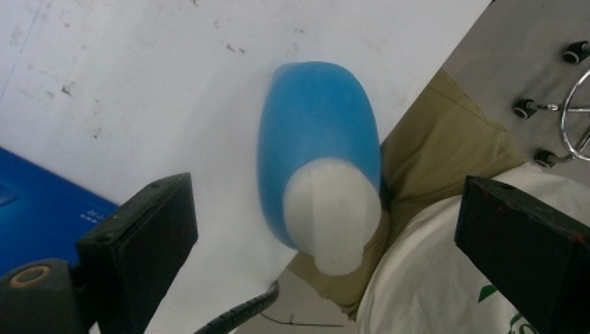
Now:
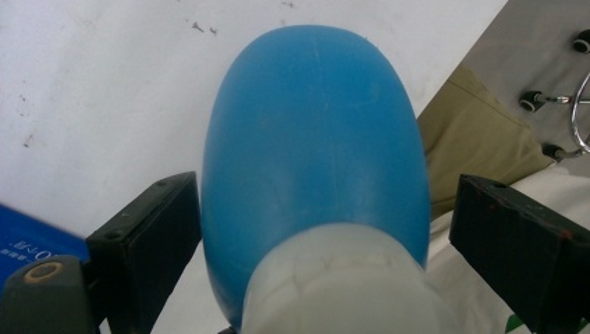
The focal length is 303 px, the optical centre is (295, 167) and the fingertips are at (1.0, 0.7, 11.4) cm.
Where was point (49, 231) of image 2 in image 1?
[109, 204]
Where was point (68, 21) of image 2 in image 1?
[134, 43]
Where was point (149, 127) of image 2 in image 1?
[190, 124]
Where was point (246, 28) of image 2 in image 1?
[267, 49]
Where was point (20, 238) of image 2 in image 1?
[91, 207]
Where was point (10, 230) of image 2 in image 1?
[83, 201]
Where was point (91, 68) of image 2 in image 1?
[148, 78]
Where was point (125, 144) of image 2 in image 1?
[171, 136]
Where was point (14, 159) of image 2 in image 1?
[86, 147]
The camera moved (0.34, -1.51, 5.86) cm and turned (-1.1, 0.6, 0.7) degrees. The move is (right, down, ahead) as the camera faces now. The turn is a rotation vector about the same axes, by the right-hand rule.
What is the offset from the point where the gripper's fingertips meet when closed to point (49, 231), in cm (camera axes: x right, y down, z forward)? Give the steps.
Same point in image 1: (109, 204)
Lens distortion: small
With the camera's turn undone = (109, 204) rotated by (1.1, -0.6, -0.7) degrees = (105, 201)
Parallax in x = 105 - 49 = 56 px
Pixels from centre = 105 - 295 = -190 px
Depth = (focal length × move right - pixels from centre × move ahead) / parallax = (303 × 0.34 - (-190) × 5.86) / 56 = (103.02 - (-1113.4)) / 56 = 1216.42 / 56 = 21.7 cm
Right of the camera ≈ -17.8 cm
Down from the camera ≈ 4.6 cm
Offset = (right, down, depth) - fingertips = (-17.8, 4.6, 21.7) - (1.0, 0.7, 11.4) = (-18.8, 3.9, 10.3) cm
Would closing now pinch that exact spot? no
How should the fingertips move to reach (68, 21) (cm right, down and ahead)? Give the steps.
Same point in image 1: (134, 43)
Lens distortion: small
With the camera's turn undone = (134, 43) rotated by (1.1, -0.6, -0.7) degrees = (127, 37)
Parallax in x = 127 - 68 = 59 px
Pixels from centre = 127 - 295 = -168 px
Depth = (focal length × move right - pixels from centre × move ahead) / parallax = (303 × 0.34 - (-168) × 5.86) / 59 = (103.02 - (-984.48)) / 59 = 1087.5 / 59 = 18.4 cm
Right of the camera ≈ -13.9 cm
Down from the camera ≈ -9.0 cm
Offset = (right, down, depth) - fingertips = (-13.9, -9.0, 18.4) - (1.0, 0.7, 11.4) = (-14.9, -9.7, 7.0) cm
Would closing now pinch that exact spot? no
